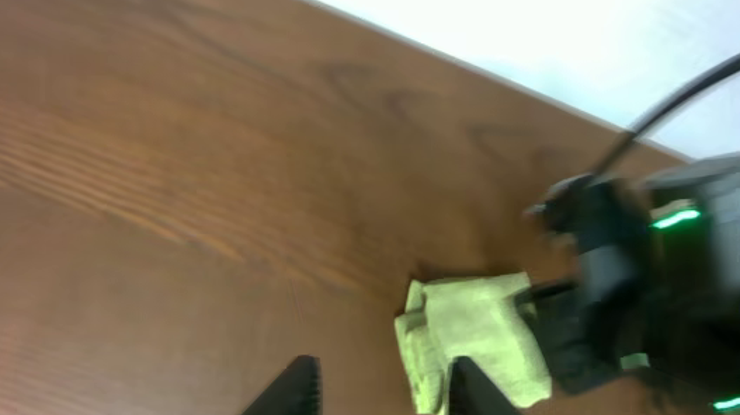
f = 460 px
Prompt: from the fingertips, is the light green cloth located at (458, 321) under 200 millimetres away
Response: no

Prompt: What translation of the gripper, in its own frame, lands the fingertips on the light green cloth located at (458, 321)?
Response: right 81 millimetres, down 227 millimetres and forward 300 millimetres

